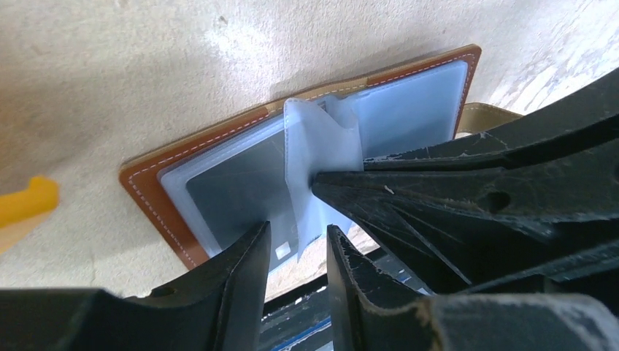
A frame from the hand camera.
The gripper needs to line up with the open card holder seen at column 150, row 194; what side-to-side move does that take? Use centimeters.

Roughly 5.2 centimeters left.

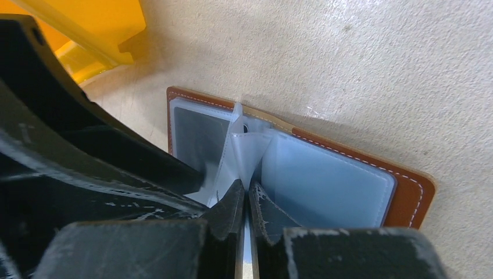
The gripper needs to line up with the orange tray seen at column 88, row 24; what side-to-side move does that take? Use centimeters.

Roughly 8.8 centimeters left.

